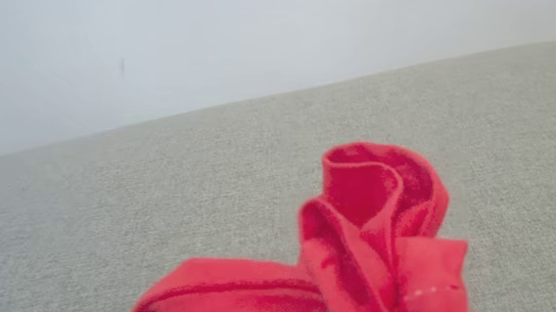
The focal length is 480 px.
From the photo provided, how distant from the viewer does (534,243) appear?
0.185 meters

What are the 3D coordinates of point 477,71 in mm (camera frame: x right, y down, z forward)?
(144, -64, 343)

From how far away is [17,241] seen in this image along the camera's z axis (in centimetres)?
28.6

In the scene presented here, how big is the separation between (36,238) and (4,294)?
0.130 feet

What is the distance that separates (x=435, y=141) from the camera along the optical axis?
26.8 cm

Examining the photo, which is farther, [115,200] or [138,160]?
[138,160]

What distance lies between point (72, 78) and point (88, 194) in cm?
28.0

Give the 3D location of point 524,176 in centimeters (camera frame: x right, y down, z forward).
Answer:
(12.1, 0.8, 22.2)

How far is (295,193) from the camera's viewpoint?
0.840 feet

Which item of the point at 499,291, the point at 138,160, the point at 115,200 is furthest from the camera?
the point at 138,160

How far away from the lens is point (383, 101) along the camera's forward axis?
33.1cm

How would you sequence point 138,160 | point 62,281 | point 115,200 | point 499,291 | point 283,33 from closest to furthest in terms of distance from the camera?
1. point 499,291
2. point 62,281
3. point 115,200
4. point 138,160
5. point 283,33

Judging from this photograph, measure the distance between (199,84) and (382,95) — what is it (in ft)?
0.855

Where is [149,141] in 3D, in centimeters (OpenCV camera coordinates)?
(-8.3, -0.8, 36.0)

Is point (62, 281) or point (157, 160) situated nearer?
point (62, 281)

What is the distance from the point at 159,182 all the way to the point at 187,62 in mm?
264

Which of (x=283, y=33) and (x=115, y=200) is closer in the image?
(x=115, y=200)

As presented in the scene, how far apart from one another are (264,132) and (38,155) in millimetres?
169

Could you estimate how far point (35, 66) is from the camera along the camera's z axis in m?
0.553

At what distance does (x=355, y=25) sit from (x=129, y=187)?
0.985ft

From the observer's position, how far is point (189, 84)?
553 mm

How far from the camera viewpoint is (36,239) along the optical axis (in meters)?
0.282

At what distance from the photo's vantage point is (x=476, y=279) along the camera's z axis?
177 millimetres
